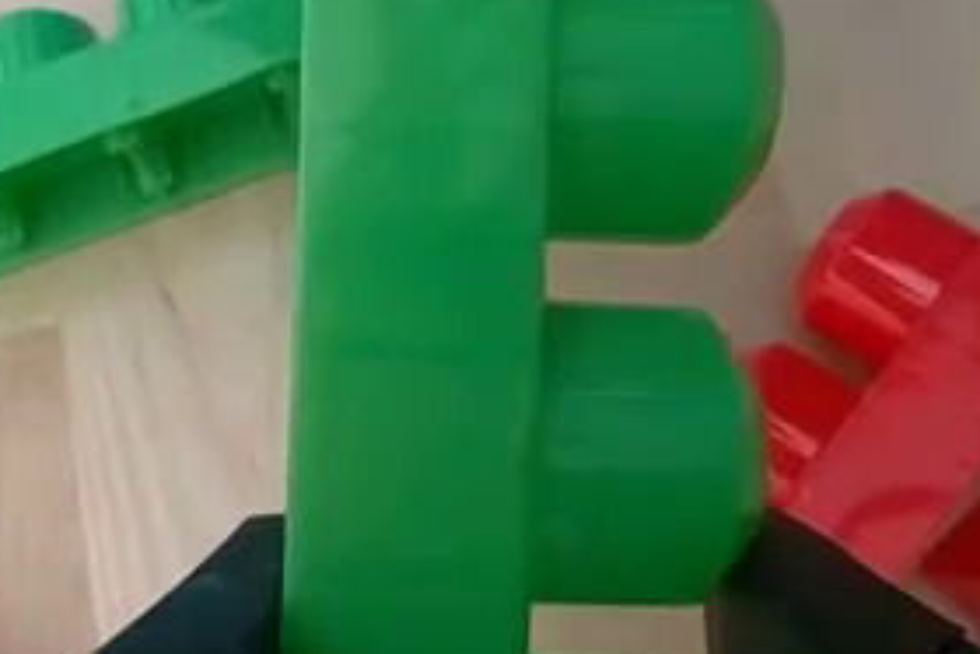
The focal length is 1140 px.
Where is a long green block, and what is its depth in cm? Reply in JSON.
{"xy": [110, 131], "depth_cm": 19.9}
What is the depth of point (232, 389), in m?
0.22
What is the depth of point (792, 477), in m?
0.17
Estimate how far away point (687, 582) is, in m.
0.09
